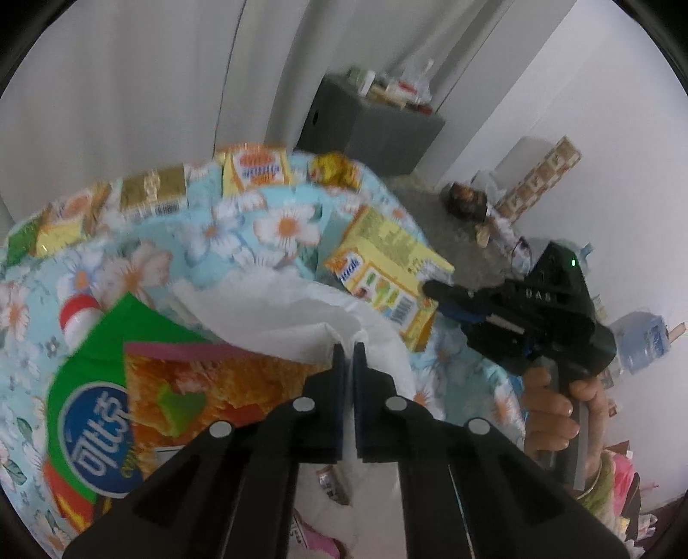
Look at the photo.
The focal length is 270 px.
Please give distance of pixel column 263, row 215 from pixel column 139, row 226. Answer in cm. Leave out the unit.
11.4
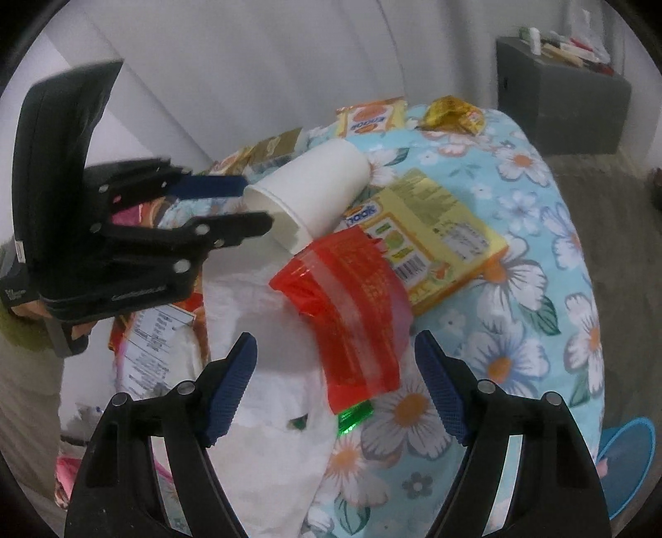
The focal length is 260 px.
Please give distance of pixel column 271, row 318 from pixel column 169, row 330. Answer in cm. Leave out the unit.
8.1
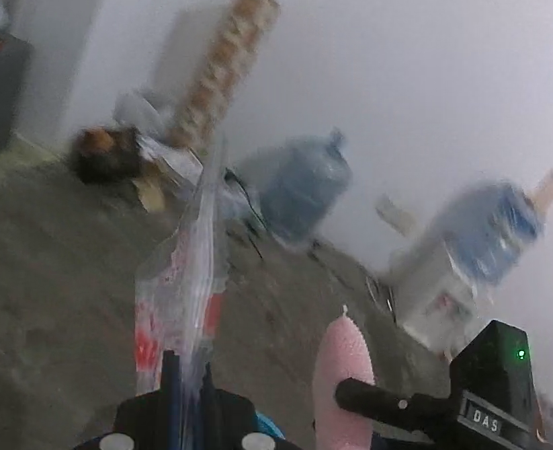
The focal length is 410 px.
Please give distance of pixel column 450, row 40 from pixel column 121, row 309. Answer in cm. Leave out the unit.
147.6
